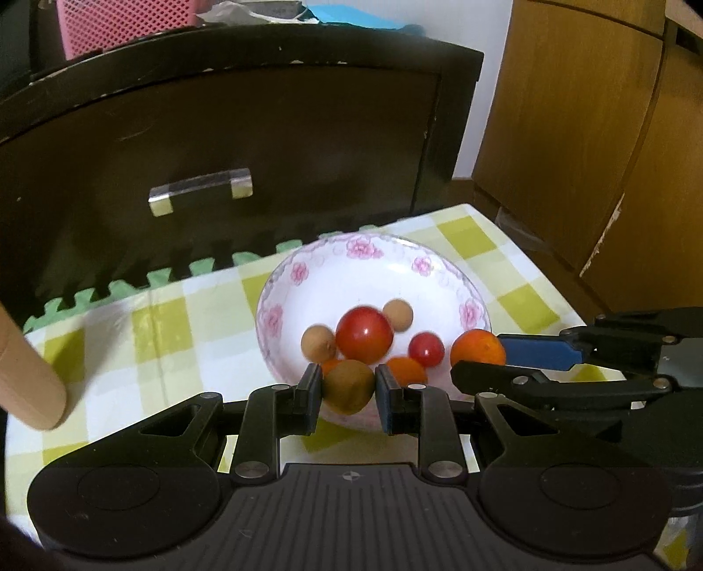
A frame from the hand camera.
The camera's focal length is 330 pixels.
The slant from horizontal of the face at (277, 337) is 45°.
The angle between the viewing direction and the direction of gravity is 41°.
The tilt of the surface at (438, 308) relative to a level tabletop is 24°.
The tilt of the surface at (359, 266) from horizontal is 26°.
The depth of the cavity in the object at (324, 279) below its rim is 2.9 cm.
